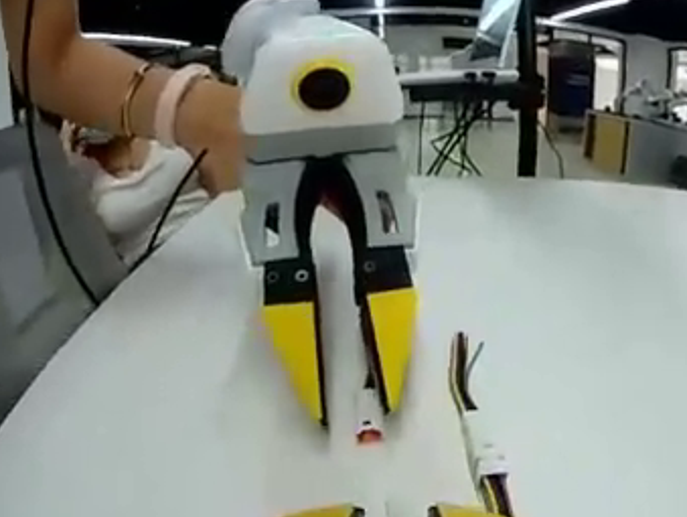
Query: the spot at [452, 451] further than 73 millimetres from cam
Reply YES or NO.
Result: YES.
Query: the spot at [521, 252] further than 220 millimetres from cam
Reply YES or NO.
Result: YES.
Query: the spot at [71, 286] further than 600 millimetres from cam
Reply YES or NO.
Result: NO.
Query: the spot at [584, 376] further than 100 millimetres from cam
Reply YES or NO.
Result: YES.
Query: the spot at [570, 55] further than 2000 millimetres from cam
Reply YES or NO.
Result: YES.
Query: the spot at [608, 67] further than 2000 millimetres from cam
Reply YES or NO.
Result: YES.
